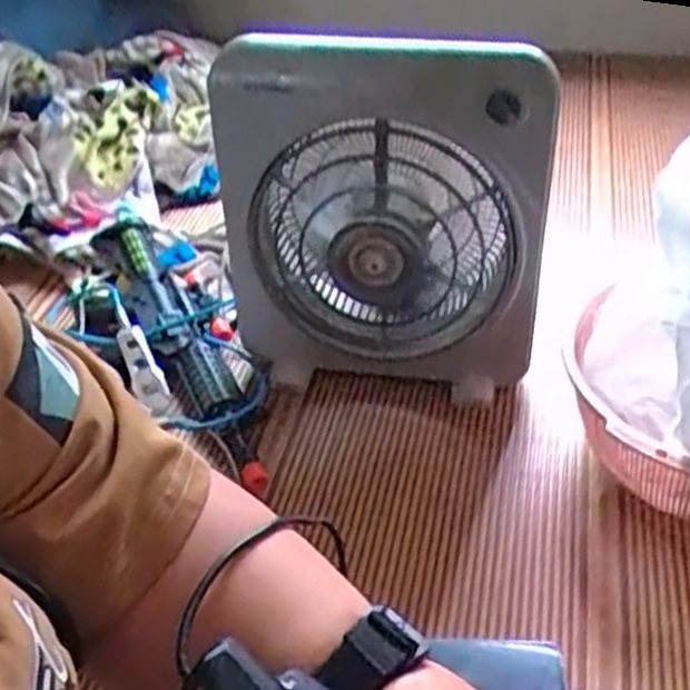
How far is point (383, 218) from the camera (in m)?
0.816
